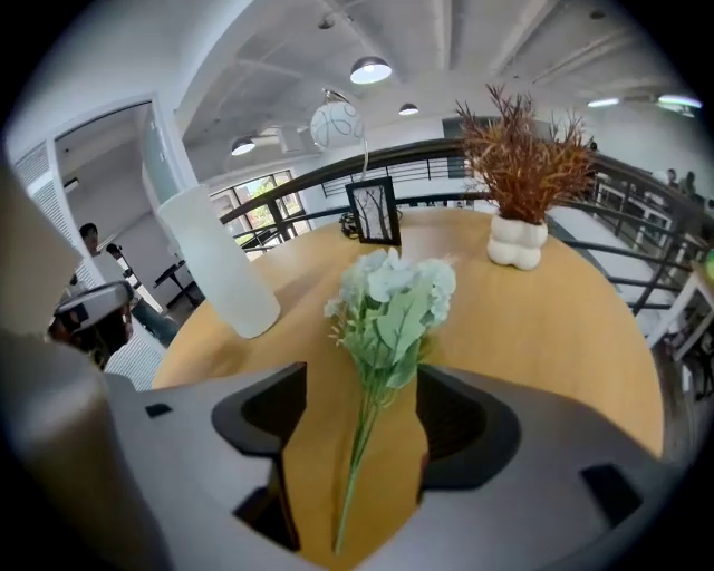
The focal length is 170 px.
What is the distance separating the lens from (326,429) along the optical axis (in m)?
0.123

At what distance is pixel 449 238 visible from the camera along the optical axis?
0.339 meters

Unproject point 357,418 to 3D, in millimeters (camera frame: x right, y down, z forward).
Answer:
(-1, 120, 127)

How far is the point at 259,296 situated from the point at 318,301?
9.5 centimetres

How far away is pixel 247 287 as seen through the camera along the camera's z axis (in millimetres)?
218

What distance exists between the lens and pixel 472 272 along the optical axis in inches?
9.36

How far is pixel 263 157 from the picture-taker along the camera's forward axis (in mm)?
3487

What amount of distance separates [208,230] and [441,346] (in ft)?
1.025

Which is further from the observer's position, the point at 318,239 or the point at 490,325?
the point at 318,239

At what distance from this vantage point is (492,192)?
0.182 meters

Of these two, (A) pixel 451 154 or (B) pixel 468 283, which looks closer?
(B) pixel 468 283

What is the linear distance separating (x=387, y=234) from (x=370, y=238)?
0.049m

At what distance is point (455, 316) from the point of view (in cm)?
18.9

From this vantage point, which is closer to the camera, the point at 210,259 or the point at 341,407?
the point at 341,407

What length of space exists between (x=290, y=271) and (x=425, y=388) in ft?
1.302

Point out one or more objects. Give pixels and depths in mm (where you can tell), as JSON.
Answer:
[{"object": "vase", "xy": [218, 262], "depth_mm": 181}, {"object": "stem", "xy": [360, 446]}, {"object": "flower heads", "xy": [383, 279], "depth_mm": 128}]

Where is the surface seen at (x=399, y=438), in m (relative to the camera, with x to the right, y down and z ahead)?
(0.034, 0.127, 0.107)

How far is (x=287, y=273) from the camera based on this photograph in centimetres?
40.0
